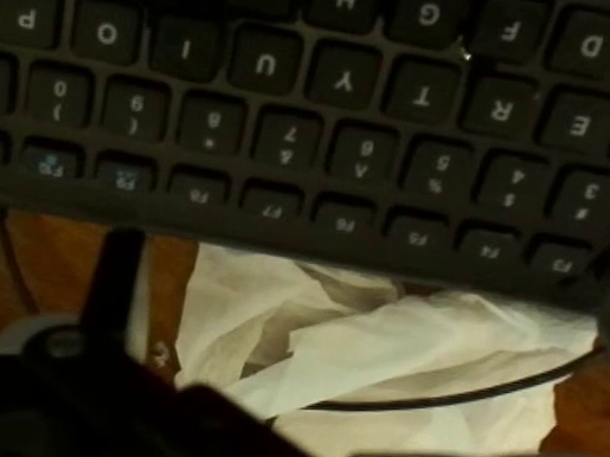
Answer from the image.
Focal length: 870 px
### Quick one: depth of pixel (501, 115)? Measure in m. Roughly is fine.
0.21 m

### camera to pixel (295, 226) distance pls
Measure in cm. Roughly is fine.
23 cm

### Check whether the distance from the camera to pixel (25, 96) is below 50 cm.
yes

